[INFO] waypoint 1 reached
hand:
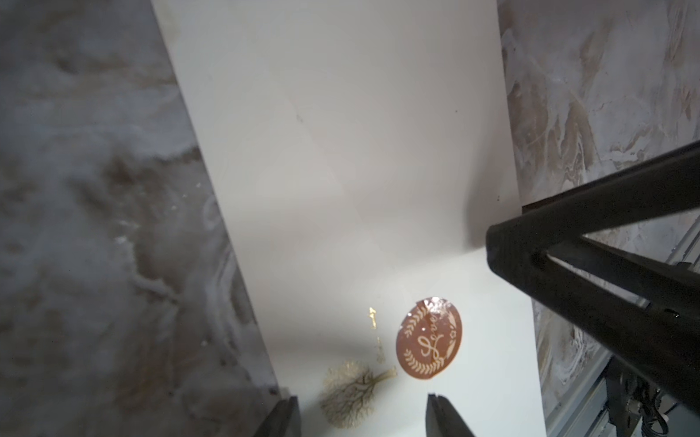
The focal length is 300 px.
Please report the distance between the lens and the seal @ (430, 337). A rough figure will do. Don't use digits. twelve centimetres
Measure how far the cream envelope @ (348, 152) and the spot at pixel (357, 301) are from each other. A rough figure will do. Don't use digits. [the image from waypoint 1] five centimetres
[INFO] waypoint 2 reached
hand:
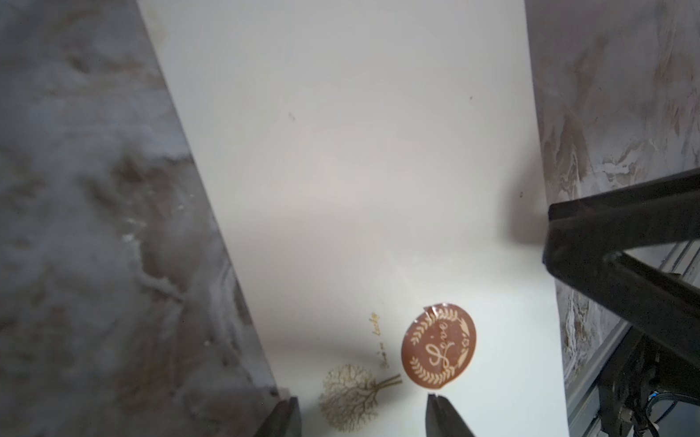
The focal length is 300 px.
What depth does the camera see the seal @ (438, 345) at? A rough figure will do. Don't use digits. twelve centimetres
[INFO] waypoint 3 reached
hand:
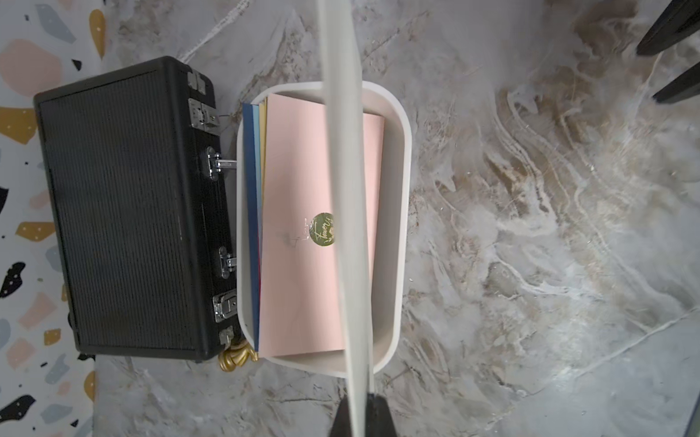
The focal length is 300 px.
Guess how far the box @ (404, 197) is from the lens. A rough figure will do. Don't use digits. twenty-five centimetres
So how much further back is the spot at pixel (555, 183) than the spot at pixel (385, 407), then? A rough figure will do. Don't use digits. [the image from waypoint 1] six centimetres
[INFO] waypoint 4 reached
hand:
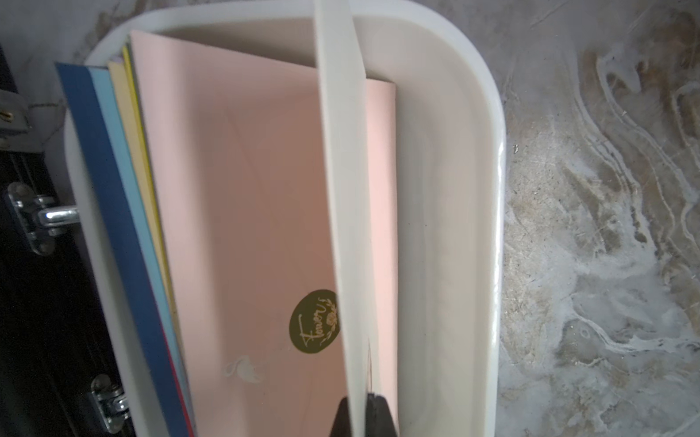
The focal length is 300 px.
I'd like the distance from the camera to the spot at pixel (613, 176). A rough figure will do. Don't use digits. seventeen centimetres
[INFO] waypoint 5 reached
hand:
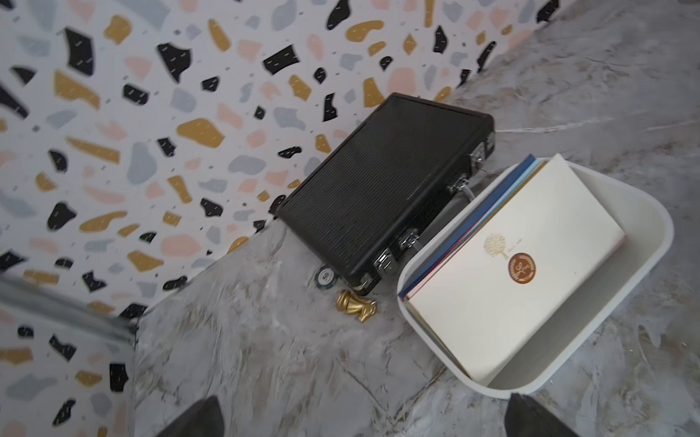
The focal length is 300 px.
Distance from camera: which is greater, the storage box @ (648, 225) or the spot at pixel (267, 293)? the spot at pixel (267, 293)
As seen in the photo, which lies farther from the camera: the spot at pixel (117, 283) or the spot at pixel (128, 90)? the spot at pixel (117, 283)
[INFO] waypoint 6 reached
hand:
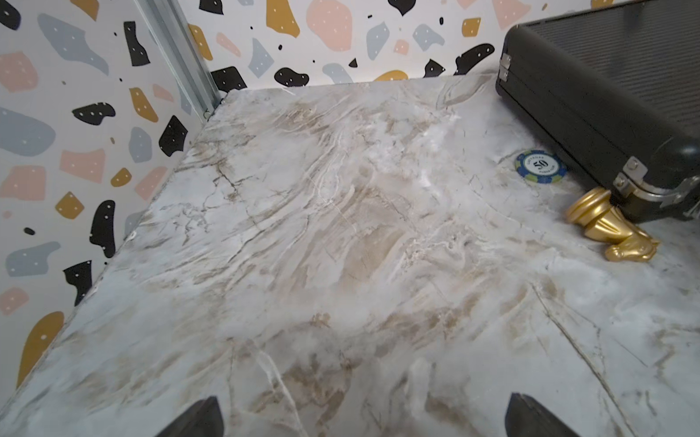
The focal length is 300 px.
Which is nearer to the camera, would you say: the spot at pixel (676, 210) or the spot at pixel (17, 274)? the spot at pixel (676, 210)
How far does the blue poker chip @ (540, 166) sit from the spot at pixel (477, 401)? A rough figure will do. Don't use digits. twenty centimetres
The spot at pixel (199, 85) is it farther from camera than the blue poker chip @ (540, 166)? yes
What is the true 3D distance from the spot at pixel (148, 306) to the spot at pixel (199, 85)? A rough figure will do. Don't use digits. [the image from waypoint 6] thirty-three centimetres
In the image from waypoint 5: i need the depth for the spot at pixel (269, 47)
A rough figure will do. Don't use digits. forty-five centimetres
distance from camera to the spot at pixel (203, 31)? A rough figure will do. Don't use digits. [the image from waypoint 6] forty-two centimetres
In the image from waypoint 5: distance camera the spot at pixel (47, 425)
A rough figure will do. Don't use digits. forty-one centimetres
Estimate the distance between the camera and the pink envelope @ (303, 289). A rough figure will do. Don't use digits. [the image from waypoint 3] twenty-eight centimetres
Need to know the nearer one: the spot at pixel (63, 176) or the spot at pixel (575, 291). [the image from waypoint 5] the spot at pixel (575, 291)
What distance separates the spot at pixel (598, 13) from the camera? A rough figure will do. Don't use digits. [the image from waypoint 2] twenty-one centimetres
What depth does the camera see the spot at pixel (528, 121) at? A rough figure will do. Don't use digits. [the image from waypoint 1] sixteen centimetres
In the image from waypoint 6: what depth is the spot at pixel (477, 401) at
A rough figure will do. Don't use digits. fifteen centimetres
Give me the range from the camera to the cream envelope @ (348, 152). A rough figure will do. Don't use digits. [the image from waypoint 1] ten centimetres
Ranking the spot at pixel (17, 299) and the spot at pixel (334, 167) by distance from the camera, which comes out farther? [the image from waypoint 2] the spot at pixel (334, 167)
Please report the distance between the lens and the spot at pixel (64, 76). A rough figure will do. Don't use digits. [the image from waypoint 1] seven centimetres
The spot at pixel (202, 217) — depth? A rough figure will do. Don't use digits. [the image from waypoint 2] eight centimetres
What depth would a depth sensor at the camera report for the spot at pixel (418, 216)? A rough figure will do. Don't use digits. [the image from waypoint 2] eleven centimetres
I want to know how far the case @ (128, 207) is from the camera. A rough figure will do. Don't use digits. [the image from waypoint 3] thirty-four centimetres
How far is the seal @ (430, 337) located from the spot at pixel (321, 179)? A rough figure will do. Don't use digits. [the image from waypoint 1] eight centimetres
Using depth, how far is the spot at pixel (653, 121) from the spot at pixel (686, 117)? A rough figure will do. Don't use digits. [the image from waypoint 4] two centimetres
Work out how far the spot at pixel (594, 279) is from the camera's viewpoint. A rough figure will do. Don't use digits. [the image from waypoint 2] eight centimetres
